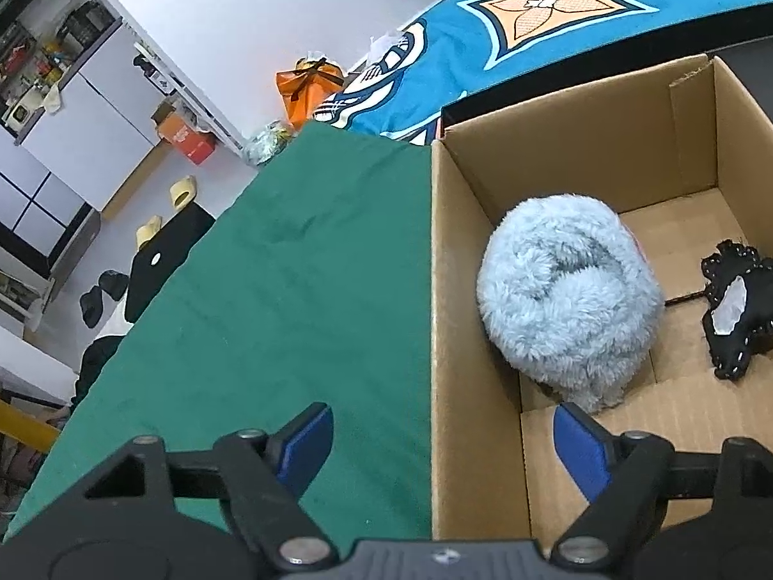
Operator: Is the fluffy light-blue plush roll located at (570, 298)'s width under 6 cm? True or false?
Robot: false
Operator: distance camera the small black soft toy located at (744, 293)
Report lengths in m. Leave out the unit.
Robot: 0.186
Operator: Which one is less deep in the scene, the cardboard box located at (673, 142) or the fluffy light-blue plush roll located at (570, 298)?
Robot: fluffy light-blue plush roll
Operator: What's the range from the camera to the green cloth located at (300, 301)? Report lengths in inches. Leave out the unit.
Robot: 15.2
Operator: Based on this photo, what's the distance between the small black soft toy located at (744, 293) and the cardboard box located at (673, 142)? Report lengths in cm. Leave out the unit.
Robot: 9.4
